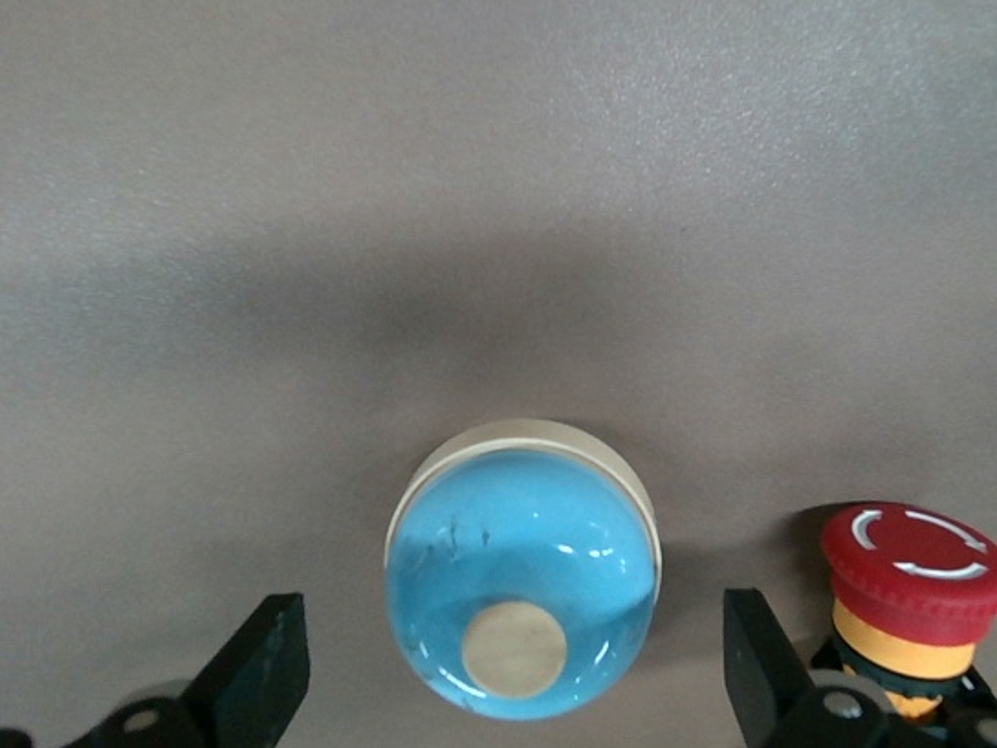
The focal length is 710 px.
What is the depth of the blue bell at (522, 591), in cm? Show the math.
Real size ≈ 6.3 cm
Edges: (522, 418), (522, 719)
Size in the image = 719 - 418 = 301 px
Depth = focal length * real size / size in the image = 710 * 6.3 / 301 = 14.9 cm
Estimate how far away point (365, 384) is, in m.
0.167
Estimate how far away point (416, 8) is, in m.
0.150
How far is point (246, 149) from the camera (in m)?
0.157
